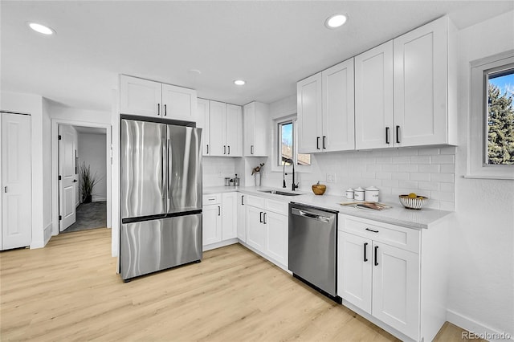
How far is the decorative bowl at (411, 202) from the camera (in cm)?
200.6
